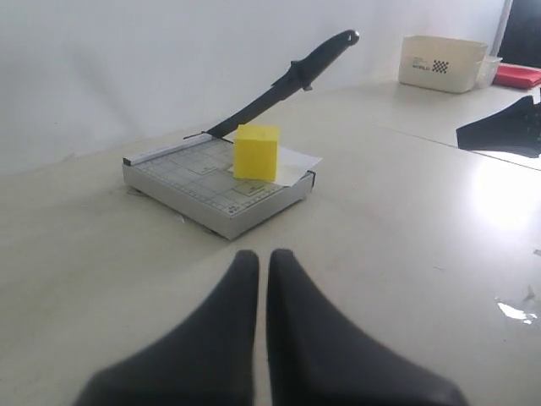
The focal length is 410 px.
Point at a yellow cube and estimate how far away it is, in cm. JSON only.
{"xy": [256, 141], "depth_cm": 55.5}
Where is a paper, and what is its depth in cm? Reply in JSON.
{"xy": [293, 164], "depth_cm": 62.3}
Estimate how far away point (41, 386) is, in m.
0.33
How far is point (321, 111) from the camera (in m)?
1.01
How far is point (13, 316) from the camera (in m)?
0.39
